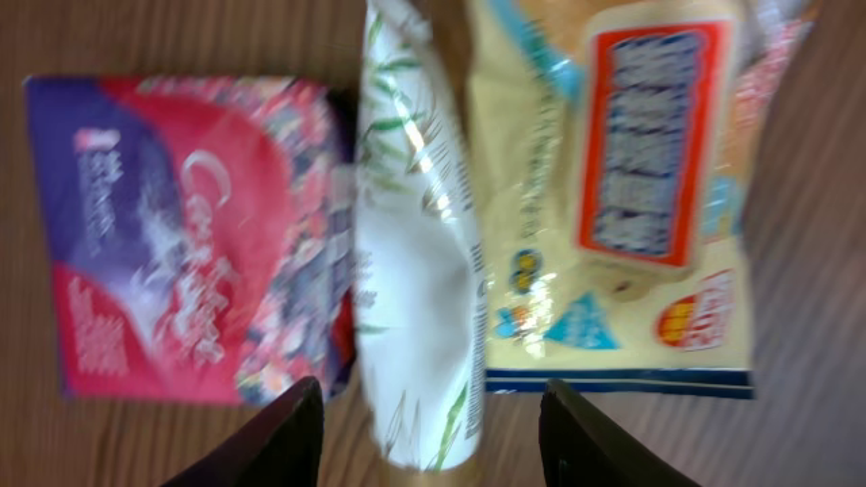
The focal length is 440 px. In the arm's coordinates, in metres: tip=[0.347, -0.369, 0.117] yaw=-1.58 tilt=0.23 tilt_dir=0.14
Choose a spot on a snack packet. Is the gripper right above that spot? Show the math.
Snack packet: at (420, 284)
Where the gripper would land: (436, 302)
Offset right in the image ≈ -0.006 m
Offset up in the image ≈ 0.007 m
Image right, in the arm's axes = (cos(yaw), sin(yaw)) = (cos(-1.58), sin(-1.58)) = (-0.009, -1.000)
Image up, in the arm's axes = (-sin(yaw), cos(yaw)) = (1.000, -0.009)
Move = offset right × image right + offset up × image up = -0.006 × (-0.009, -1.000) + 0.007 × (1.000, -0.009) = (0.007, 0.006) m
New position = tip + move = (0.347, -0.369) + (0.007, 0.006) = (0.354, -0.363) m
Distance to move = √(0.007² + 0.006²) = 0.009 m
Lined up (within 0.02 m)? 0.009 < 0.02, so yes
